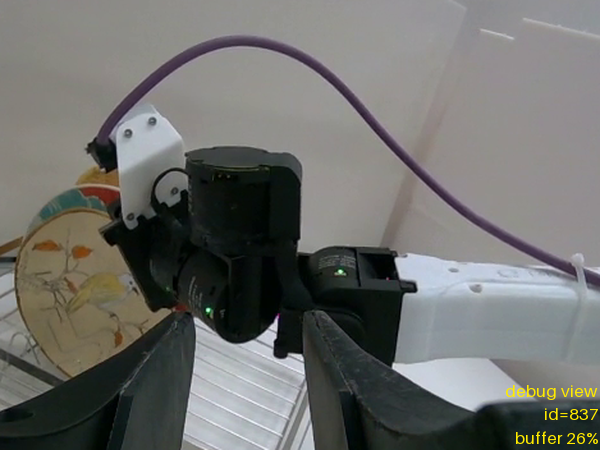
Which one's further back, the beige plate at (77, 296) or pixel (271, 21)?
pixel (271, 21)
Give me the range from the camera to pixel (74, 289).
about 20.4 inches
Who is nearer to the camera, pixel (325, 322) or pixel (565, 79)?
pixel (325, 322)
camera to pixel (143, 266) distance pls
about 14.6 inches
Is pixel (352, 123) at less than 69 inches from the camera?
yes
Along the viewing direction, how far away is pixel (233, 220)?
about 11.3 inches
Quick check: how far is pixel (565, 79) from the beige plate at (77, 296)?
about 32.6 inches
